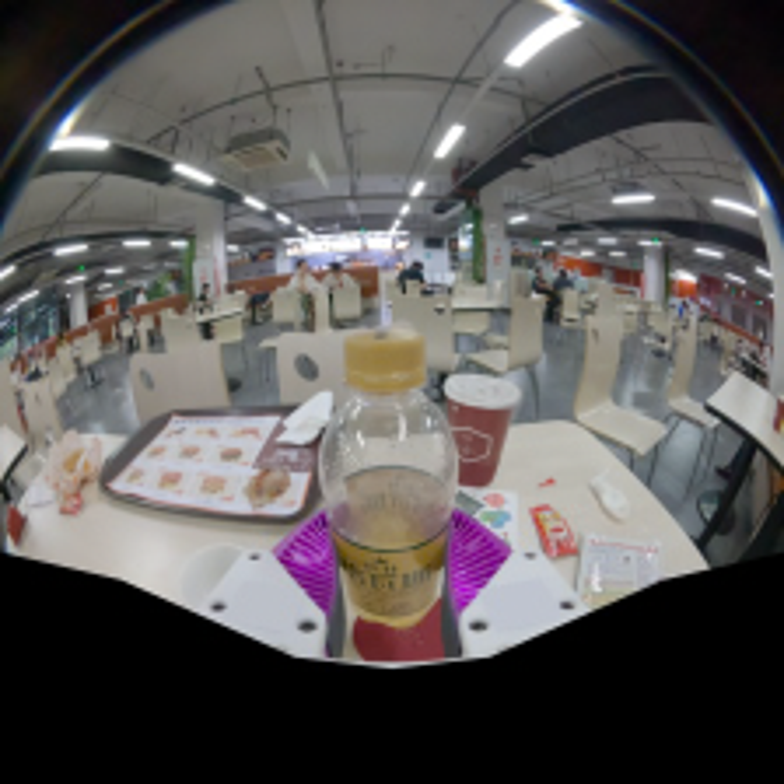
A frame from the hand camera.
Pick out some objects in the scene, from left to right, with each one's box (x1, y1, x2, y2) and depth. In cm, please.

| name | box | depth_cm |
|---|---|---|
| brown serving tray | [98, 406, 322, 522] | 43.3 |
| beige chair | [130, 343, 231, 424] | 67.6 |
| beige chair | [161, 315, 203, 354] | 188.3 |
| beige chair | [214, 315, 248, 371] | 294.0 |
| beige chair | [270, 287, 301, 329] | 359.9 |
| white crumpled napkin | [276, 392, 332, 444] | 48.4 |
| beige chair | [276, 329, 350, 406] | 71.1 |
| beige chair | [332, 287, 364, 322] | 387.3 |
| beige chair | [396, 298, 462, 388] | 159.3 |
| red paper cup | [444, 374, 522, 486] | 32.0 |
| beige chair | [466, 298, 546, 420] | 169.9 |
| red ketchup packet | [528, 504, 578, 560] | 27.4 |
| beige chair | [574, 315, 665, 483] | 121.7 |

